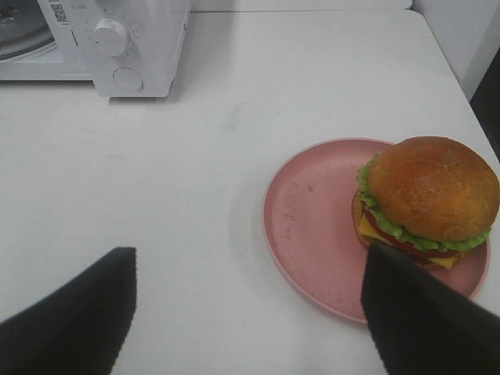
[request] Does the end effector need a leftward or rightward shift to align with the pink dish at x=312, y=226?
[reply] right
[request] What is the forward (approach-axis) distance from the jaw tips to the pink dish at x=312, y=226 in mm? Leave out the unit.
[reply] 250
